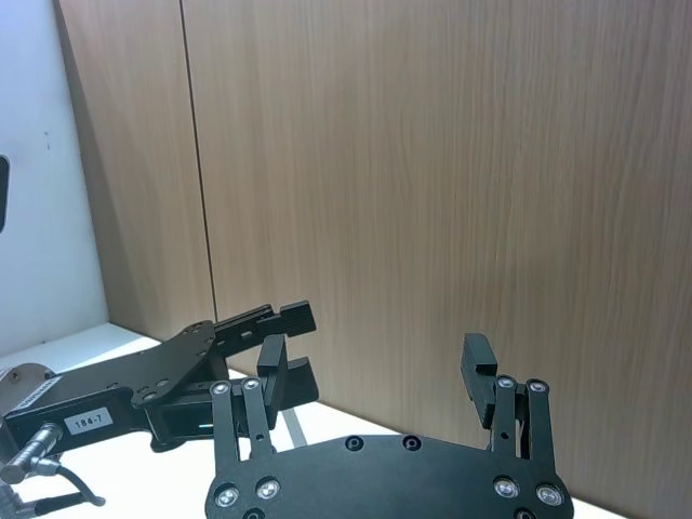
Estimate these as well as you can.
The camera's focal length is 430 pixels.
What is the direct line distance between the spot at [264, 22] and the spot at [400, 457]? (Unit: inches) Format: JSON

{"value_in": 20.2}

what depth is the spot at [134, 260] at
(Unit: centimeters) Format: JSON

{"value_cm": 78.5}

